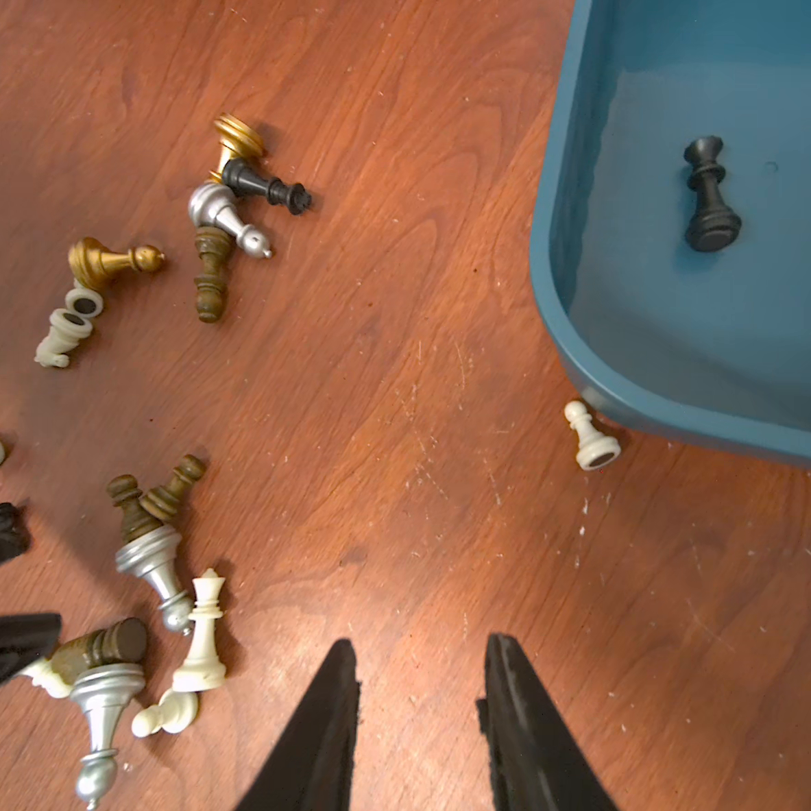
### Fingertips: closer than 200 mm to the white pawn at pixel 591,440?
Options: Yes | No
Yes

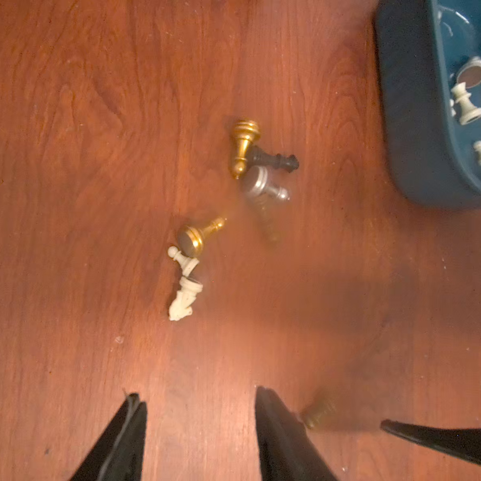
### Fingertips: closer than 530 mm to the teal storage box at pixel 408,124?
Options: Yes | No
Yes

